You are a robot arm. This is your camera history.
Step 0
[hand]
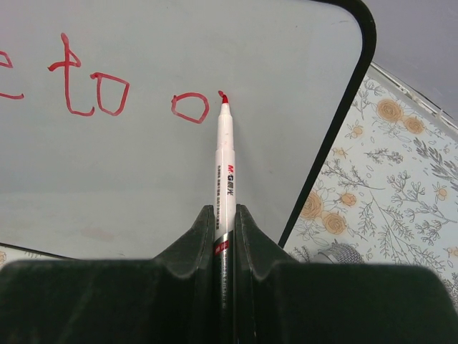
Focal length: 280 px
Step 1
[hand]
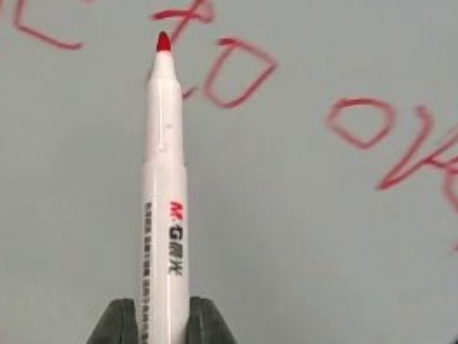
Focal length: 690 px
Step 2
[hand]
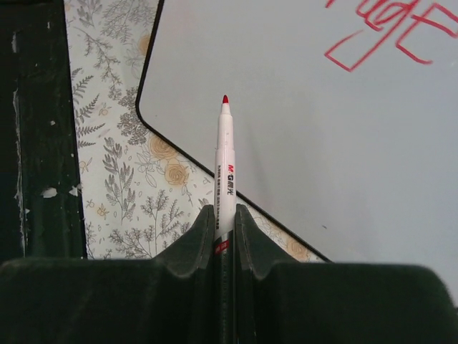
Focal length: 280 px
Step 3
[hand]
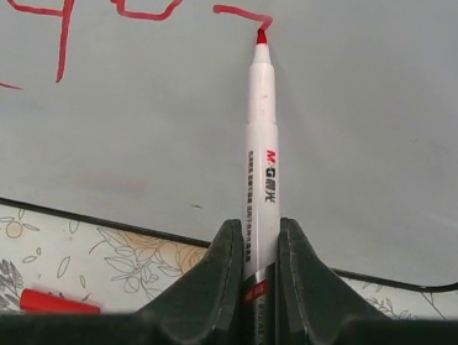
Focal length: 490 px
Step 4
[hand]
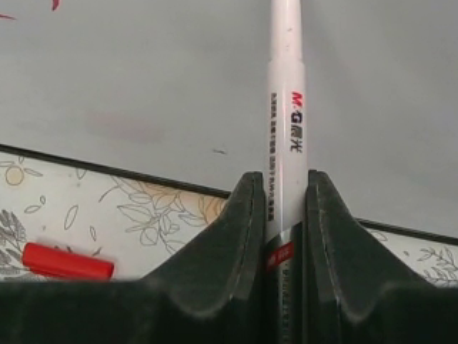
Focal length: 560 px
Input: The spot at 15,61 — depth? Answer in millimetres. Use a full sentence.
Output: The spot at 15,61 is at a depth of 229mm.
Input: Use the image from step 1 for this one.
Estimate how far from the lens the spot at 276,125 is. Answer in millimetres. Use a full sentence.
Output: From where the picture was taken, the spot at 276,125 is about 259mm away.
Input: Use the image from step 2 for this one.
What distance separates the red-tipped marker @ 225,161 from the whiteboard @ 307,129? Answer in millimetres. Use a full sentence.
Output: The vector from the red-tipped marker @ 225,161 to the whiteboard @ 307,129 has a length of 151mm.
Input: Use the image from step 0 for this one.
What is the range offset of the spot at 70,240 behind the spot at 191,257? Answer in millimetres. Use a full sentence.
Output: The depth gap between the spot at 191,257 and the farther spot at 70,240 is 221mm.
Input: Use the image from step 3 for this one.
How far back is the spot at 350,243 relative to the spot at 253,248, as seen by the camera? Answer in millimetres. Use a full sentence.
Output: Along the optical axis, the spot at 350,243 lies beyond the spot at 253,248 by 141mm.
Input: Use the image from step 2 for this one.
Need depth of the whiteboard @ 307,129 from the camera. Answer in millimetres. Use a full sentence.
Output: The distance between the lens and the whiteboard @ 307,129 is 258mm.
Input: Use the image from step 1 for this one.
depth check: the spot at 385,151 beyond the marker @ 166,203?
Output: Yes
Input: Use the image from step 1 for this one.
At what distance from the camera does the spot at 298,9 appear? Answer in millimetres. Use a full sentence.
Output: From the lens, the spot at 298,9 is about 237mm away.
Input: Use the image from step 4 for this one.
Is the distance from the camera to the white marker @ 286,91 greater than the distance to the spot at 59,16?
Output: No
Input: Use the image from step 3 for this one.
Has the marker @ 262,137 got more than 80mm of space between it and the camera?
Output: Yes
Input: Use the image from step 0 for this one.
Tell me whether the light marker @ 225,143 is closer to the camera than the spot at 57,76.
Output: Yes
